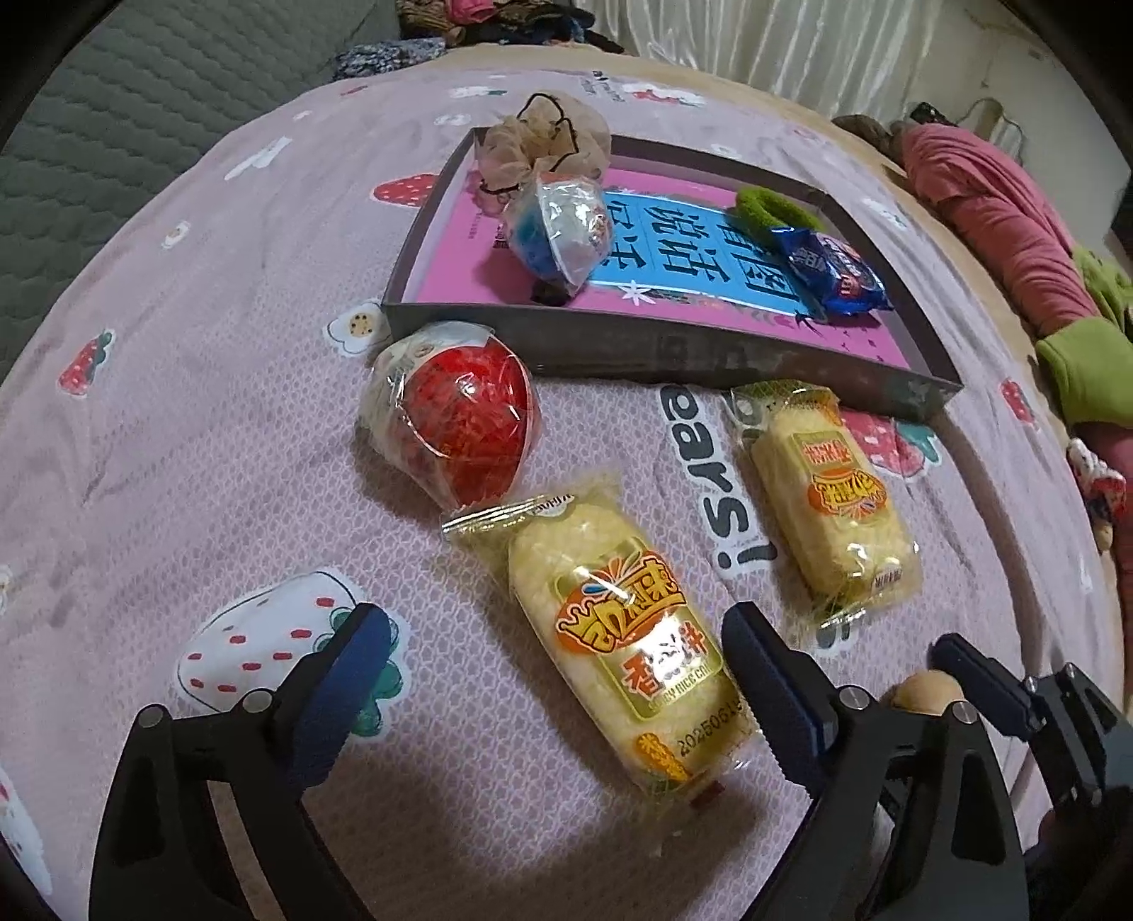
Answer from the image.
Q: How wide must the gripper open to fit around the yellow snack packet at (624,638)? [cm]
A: about 3.7 cm
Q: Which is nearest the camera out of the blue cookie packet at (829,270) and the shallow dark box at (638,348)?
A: the shallow dark box
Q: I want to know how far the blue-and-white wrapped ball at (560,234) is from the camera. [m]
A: about 0.159 m
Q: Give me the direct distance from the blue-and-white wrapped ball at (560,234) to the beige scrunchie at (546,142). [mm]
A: about 132 mm
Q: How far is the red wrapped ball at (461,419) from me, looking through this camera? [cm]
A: about 11.2 cm
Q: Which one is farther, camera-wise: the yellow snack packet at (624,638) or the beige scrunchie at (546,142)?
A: the beige scrunchie
